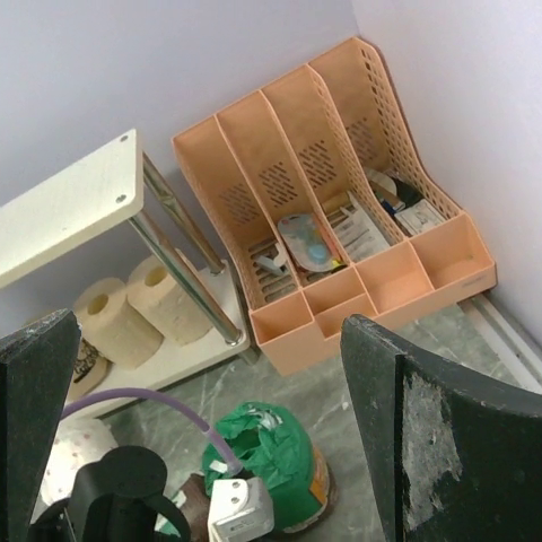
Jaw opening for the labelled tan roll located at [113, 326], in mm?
88

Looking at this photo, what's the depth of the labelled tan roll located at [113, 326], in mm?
666

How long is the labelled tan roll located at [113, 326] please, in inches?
5.9

